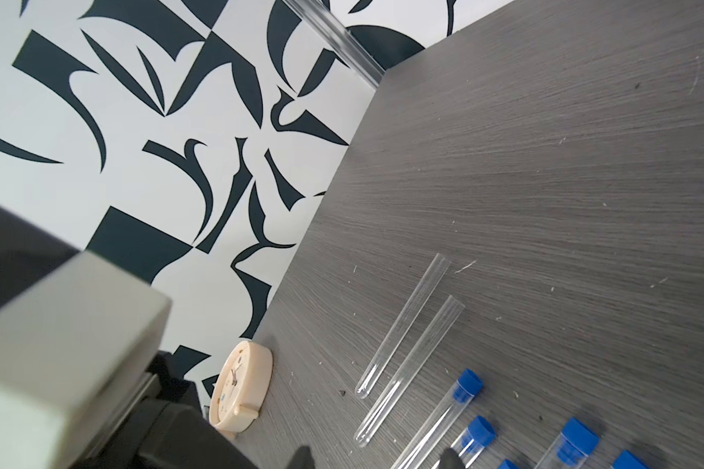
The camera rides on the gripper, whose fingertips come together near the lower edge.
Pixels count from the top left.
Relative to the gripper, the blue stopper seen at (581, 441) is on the right.
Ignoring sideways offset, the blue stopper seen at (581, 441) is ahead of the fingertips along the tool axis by 6.2 cm.
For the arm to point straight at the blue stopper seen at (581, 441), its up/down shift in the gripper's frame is 7.0 cm down.
